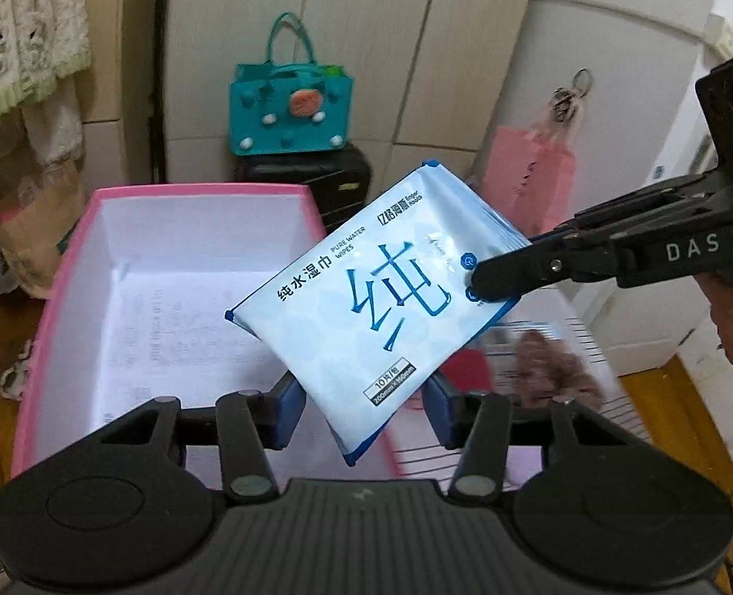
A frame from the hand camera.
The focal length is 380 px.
- Give me the depth of the spot at (652,338). In cm, please. Answer in JSON.
- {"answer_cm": 118.4}
- Give me the range from the camera to the spot at (110,60). In cm, please. Answer in JSON.
- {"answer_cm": 75.3}
- distance camera the spot at (172,5)
In cm, please. Answer in JSON.
- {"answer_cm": 65.1}
- How far off is the spot at (133,217) from the spot at (652,338)? In cm, please. Answer in JSON.
- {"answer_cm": 161.4}
- Does the spot at (441,470) appear closer to the camera than the spot at (463,116) in this picture? Answer in JSON.
- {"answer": true}
- The spot at (640,448): less than 4 centimeters from camera? Answer in JSON.
- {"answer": false}
